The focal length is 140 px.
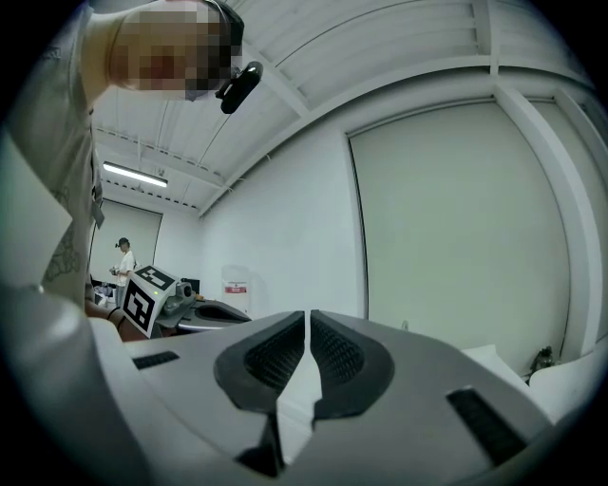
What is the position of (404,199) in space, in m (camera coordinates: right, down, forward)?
(0.667, -0.279, 0.843)

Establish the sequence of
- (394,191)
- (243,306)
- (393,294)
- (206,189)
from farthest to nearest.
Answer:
(206,189)
(243,306)
(394,191)
(393,294)

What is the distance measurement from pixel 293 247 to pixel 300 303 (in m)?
0.44

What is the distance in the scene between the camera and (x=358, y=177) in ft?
3.53

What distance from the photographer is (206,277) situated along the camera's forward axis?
8.188 feet

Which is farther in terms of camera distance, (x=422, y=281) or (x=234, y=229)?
(x=234, y=229)

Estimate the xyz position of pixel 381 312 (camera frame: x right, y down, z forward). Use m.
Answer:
(0.486, 0.460, 0.803)

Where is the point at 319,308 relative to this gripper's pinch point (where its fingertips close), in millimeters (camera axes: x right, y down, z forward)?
(102, 398, 806)

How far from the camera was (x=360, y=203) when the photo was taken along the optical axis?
1.03 m

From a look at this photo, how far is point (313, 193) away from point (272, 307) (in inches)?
41.18

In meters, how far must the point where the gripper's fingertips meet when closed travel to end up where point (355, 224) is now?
0.89

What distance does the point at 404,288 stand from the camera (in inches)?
29.77

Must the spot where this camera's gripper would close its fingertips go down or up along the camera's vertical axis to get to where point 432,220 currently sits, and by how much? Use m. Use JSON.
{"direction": "up", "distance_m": 0.179}

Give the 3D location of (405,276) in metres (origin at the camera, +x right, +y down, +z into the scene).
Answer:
(0.610, 0.219, 0.766)

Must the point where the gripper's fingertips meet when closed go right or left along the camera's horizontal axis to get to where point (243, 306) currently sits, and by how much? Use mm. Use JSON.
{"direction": "left", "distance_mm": 585}

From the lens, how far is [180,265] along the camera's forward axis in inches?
111.21

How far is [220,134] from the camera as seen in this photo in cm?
141.9

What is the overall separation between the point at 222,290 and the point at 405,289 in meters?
1.46

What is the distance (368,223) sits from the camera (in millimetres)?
974

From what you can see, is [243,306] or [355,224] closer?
[355,224]

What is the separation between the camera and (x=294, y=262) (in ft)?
3.69

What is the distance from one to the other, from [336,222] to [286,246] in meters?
0.48

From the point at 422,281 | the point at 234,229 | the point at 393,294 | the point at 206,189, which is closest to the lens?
the point at 422,281

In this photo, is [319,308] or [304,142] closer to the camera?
[319,308]

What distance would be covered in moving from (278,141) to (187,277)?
11.726 feet

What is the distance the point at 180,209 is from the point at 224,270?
3291 millimetres

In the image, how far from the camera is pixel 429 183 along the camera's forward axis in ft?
2.44
